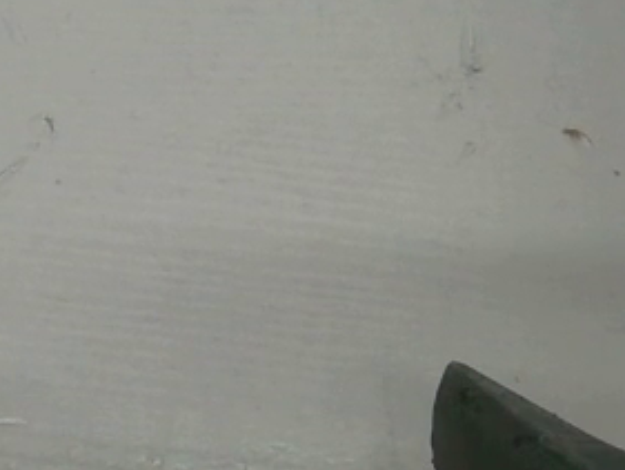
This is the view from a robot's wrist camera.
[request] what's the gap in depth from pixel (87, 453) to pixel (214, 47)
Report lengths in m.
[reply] 0.048m
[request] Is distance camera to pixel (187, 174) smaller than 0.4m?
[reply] yes
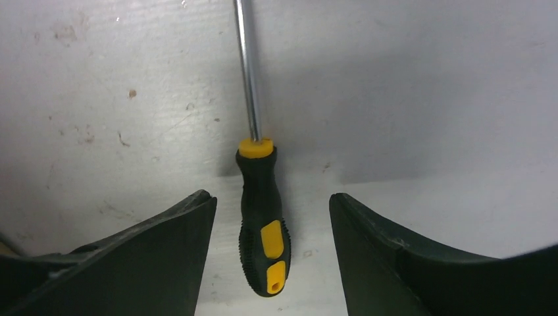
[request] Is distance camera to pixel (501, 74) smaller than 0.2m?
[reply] yes
